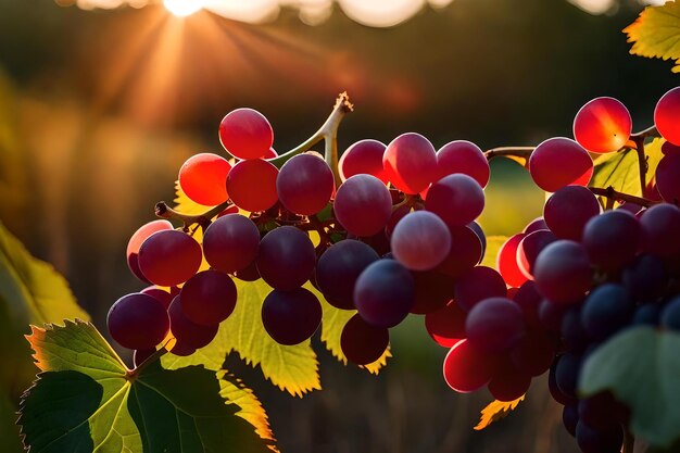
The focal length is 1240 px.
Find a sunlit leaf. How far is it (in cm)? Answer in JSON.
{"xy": [496, 412], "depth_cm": 39.1}
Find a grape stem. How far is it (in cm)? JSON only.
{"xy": [325, 136], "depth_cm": 39.2}
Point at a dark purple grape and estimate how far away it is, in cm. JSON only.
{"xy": [385, 293], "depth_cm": 32.1}
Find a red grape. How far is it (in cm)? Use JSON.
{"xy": [170, 258], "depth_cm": 37.0}
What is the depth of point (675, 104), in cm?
36.4
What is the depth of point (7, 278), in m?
0.525
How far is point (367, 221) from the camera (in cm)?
34.9
